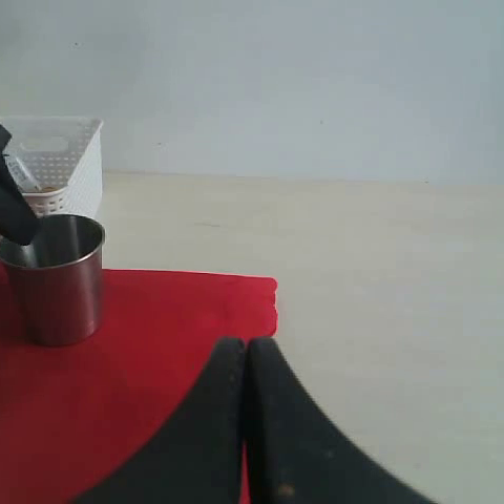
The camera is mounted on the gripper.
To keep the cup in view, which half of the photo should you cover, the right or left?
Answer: right
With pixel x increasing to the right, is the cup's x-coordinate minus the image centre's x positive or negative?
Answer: negative
